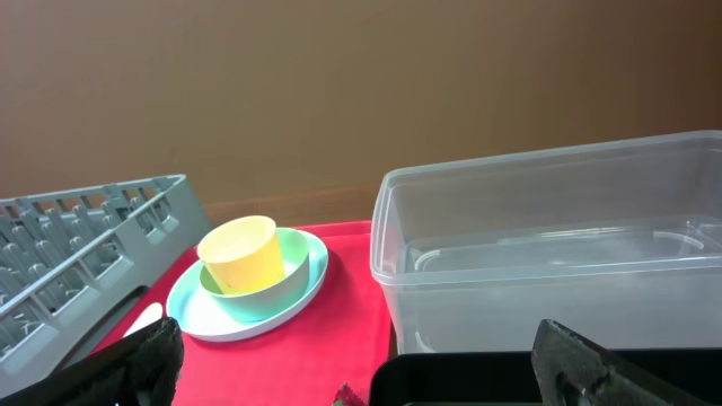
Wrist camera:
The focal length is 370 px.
Question: I need to know which is nearer the camera, pixel <108, 104> or pixel <652, 185>. Format: JSON
Answer: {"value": "pixel <652, 185>"}

Question: 9 in — is pixel <119, 294> closer than that to the camera? Format: JSON
Answer: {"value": false}

Question: For this image, determine the depth of pixel <571, 90>. I need it in inches. Format: JSON
Answer: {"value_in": 21.0}

Question: Which lies at a shorter distance from the camera: pixel <521, 265> or pixel <53, 128>? Format: JSON
Answer: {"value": "pixel <521, 265>"}

Question: Depth to pixel <329, 331>, please. I need it in inches. Format: JSON
Answer: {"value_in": 13.5}

Question: Estimate, in the real 3D scene, the distance from pixel <571, 90> to pixel <329, 331>. I need it in inches. Format: JSON
Answer: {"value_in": 19.0}

